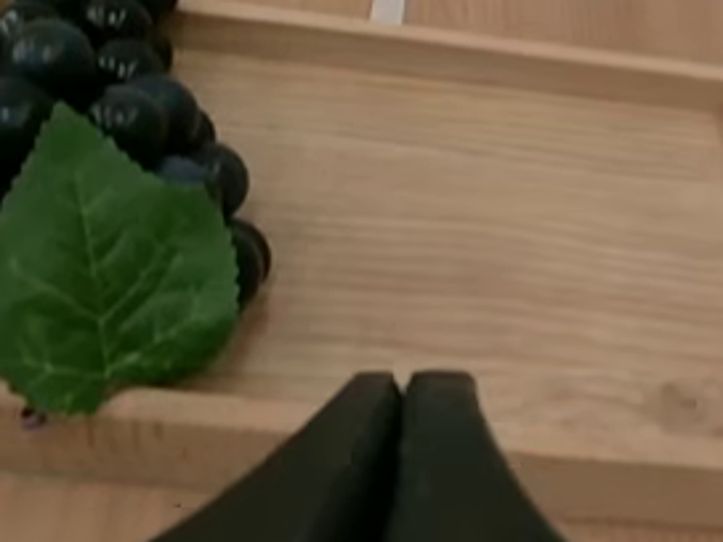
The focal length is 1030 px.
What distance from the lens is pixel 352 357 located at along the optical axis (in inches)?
10.43

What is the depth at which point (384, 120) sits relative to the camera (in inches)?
12.90

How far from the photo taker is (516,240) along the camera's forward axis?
29.5 centimetres

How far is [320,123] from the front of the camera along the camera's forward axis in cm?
32.5

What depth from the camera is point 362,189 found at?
30.6 cm

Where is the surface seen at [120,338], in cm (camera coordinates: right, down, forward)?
(-4.9, 1.3, 23.0)

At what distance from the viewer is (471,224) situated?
299mm

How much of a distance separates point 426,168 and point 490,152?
0.022 m

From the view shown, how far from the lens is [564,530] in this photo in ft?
0.794

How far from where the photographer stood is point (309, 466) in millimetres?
94

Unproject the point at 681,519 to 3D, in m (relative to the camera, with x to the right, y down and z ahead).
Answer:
(0.075, 0.058, 0.240)

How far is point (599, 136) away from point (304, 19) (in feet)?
0.341

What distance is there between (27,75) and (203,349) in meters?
0.076

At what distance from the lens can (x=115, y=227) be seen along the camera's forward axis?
0.226m

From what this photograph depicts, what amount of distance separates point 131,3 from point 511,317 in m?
0.141

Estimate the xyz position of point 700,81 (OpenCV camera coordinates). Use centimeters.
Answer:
(11.4, -6.3, 33.1)

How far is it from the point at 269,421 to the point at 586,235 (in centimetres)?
11.3
